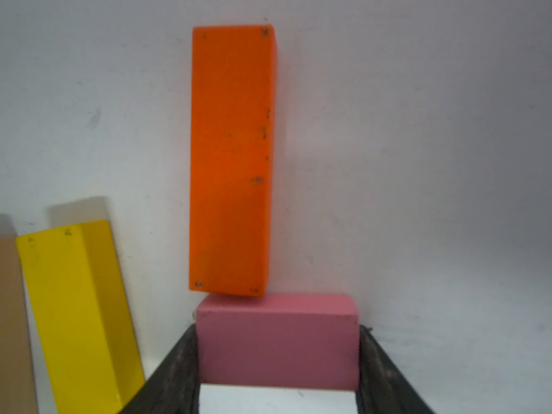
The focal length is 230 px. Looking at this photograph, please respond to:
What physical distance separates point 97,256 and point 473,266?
143mm

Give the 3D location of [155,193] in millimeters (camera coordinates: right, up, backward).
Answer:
(-48, 5, -92)

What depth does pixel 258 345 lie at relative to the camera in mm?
81

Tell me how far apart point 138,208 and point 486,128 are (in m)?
0.132

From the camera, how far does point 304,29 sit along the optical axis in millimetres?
82

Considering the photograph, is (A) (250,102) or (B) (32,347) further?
(B) (32,347)

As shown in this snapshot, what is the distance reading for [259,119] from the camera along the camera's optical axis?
7.6 cm

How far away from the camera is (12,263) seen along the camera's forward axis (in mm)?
96

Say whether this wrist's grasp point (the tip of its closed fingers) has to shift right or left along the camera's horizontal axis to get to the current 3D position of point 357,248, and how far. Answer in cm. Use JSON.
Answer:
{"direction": "right", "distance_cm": 2.7}

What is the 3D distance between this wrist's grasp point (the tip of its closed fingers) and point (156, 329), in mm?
55

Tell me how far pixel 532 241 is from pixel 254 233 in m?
0.100

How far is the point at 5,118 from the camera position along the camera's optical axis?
0.300 feet

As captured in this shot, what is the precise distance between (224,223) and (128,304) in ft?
0.192

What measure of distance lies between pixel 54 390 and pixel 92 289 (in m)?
0.044

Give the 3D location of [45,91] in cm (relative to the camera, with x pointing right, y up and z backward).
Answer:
(-9.0, 4.2, -8.9)

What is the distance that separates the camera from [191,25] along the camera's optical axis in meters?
0.085

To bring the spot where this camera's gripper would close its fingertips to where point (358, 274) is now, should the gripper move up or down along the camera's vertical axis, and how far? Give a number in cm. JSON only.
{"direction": "up", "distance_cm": 2.6}

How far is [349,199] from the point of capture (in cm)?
8.7

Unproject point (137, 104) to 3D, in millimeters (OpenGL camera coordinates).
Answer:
(-53, 37, -88)

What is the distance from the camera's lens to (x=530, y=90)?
80mm

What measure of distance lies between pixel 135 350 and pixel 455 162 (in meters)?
0.144

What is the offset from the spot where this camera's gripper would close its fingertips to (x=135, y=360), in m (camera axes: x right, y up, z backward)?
(-0.064, -0.010, -0.003)

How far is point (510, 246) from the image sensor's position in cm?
8.6
